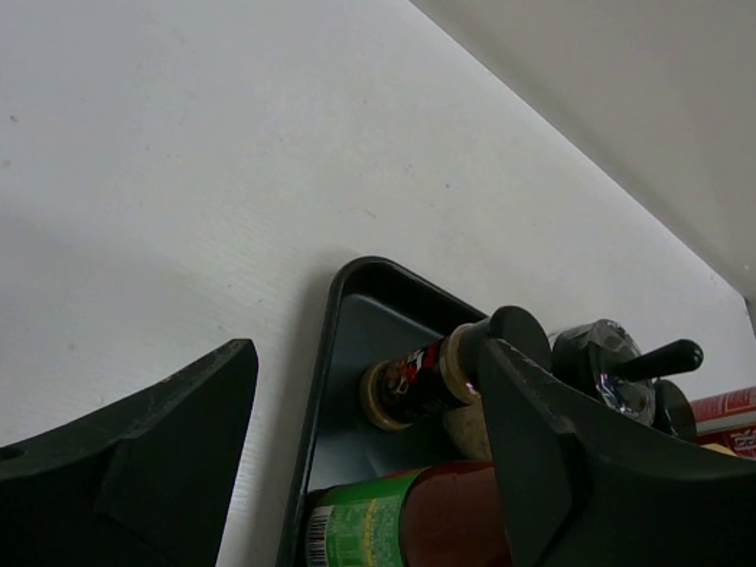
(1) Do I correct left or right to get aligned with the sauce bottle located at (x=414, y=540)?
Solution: Right, I think.
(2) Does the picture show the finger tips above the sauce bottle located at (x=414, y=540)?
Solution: Yes.
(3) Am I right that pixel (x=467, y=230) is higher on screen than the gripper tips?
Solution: Yes.
